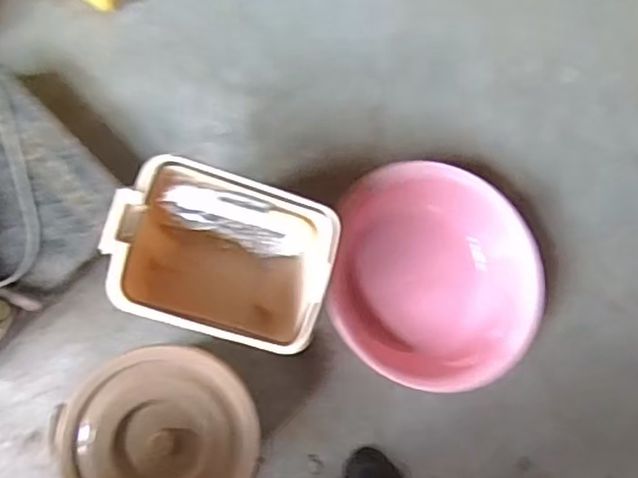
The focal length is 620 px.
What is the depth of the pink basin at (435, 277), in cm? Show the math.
Opposite edges: (435, 162), (435, 392)
Actual size ≈ 40.5 cm
Size in the image = 392 - 162 = 230 px
Distance = focal length × actual size / size in the image = 620 × 40.5 / 230 = 109.2 cm
